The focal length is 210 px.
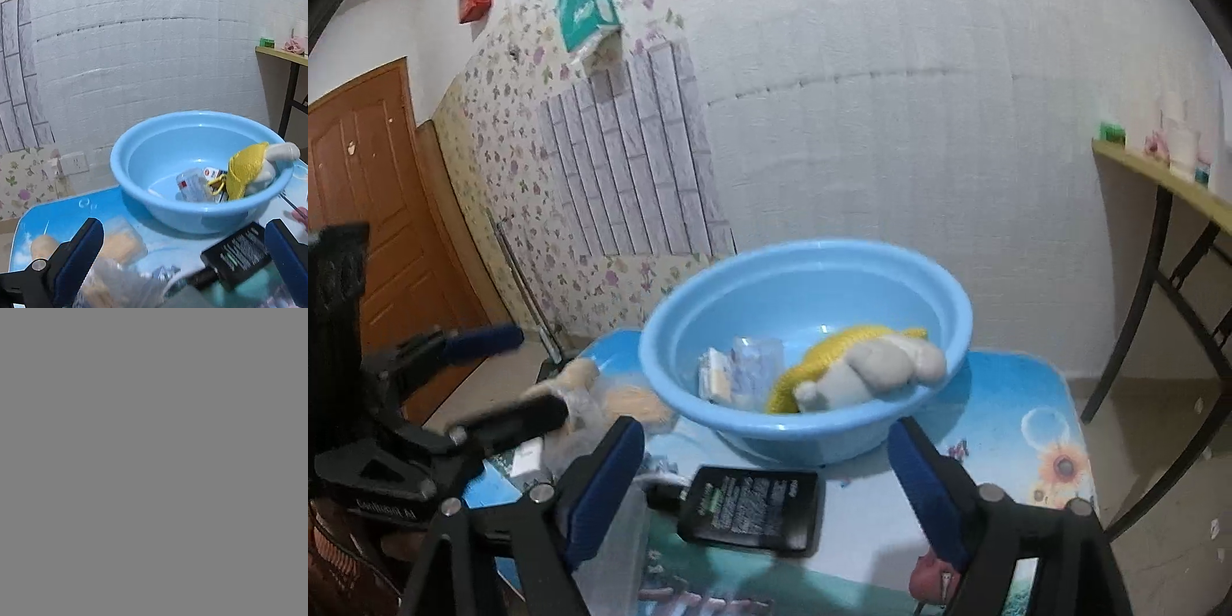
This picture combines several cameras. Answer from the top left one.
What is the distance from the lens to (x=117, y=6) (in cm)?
59.2

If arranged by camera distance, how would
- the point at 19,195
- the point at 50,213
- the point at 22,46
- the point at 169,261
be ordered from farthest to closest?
the point at 19,195 → the point at 22,46 → the point at 50,213 → the point at 169,261

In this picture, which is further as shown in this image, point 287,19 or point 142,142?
point 287,19

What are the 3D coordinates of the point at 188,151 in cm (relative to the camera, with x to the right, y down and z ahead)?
(6.4, -0.6, 39.6)

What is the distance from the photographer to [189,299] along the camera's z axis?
0.170m

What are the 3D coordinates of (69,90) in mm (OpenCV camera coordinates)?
(-311, -229, 708)

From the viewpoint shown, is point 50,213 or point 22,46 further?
point 22,46

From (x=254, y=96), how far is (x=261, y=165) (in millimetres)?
819

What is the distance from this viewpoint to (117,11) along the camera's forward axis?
60.2 centimetres

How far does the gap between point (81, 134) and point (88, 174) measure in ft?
0.640

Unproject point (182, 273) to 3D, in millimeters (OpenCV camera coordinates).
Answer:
(30, 142, 224)

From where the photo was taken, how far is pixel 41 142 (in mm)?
775

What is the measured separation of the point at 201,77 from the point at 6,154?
877mm

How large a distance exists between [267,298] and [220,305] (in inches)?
2.23

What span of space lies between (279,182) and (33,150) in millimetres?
865

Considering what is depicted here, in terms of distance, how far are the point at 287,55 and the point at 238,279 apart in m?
0.772

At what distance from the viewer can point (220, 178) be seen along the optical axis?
0.302 meters

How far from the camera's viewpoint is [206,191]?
265 millimetres

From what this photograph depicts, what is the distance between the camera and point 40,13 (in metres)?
0.529

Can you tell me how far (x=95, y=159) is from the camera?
879 mm

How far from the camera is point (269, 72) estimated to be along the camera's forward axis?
853 mm

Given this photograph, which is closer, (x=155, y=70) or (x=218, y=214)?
(x=218, y=214)

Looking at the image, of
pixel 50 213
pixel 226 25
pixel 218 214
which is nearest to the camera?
pixel 218 214
